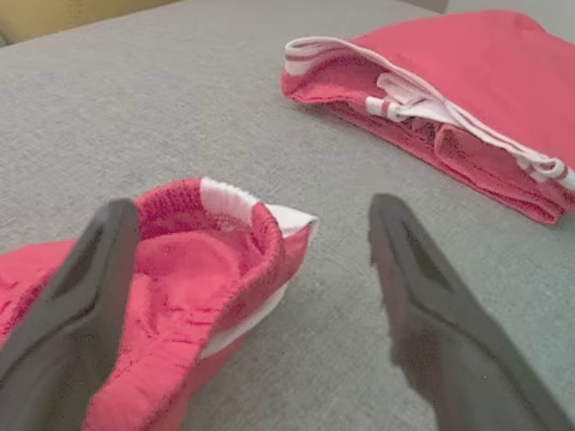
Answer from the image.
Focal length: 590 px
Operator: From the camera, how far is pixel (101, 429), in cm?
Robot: ~13.1 centimetres
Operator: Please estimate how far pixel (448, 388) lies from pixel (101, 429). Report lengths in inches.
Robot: ~3.4 inches
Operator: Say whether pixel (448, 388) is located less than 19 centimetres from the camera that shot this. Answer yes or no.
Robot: yes
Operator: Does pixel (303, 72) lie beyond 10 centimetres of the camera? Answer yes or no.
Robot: yes
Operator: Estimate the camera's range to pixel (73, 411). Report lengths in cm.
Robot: ~7.6 centimetres
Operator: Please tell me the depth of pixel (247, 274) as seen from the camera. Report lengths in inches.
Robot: ~6.7 inches
